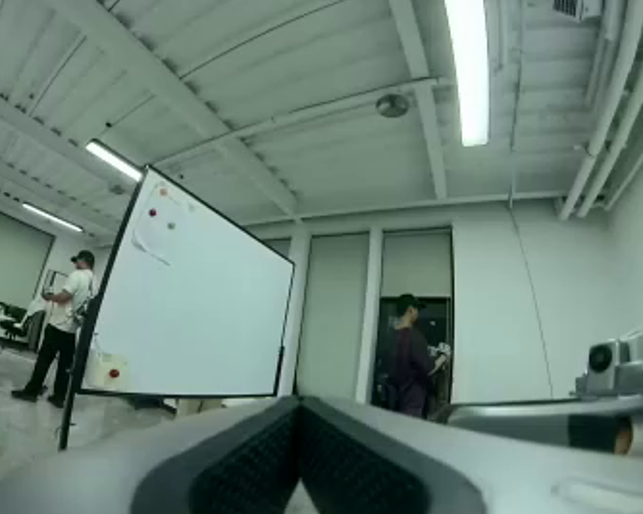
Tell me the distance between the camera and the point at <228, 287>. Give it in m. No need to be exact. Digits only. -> 1.4
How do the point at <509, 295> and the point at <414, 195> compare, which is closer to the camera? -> point at <509, 295>
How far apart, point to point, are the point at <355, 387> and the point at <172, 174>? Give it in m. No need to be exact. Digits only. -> 3.0
